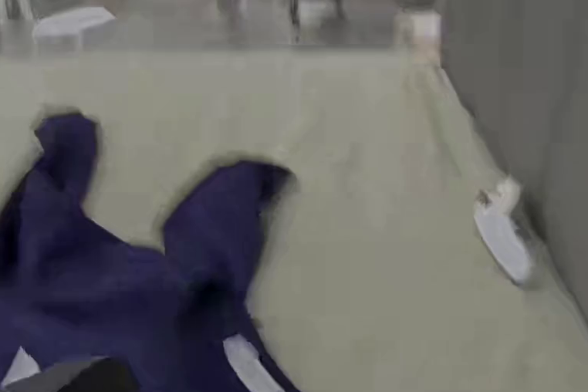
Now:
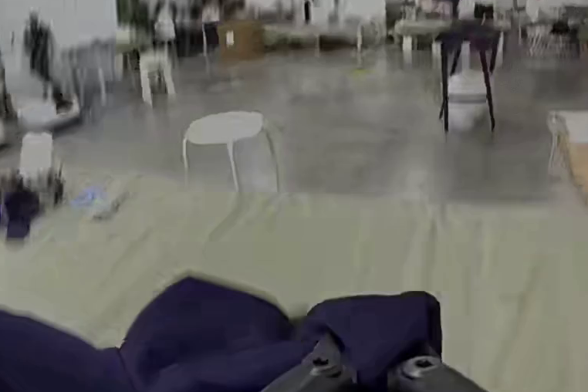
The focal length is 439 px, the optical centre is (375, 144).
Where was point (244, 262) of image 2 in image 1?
[80, 105]
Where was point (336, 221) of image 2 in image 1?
[165, 70]
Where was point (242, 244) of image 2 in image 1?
[80, 93]
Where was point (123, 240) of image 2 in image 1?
out of view
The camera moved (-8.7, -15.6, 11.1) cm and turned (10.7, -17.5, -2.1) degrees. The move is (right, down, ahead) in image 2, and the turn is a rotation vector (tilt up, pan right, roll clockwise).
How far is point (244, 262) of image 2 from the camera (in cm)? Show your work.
In image 1: (80, 105)
Lens distortion: too large to triangulate
Estimated depth ~ 75.5 cm
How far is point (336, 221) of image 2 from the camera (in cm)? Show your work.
In image 1: (165, 70)
Lens distortion: too large to triangulate
Estimated depth ~ 90.3 cm
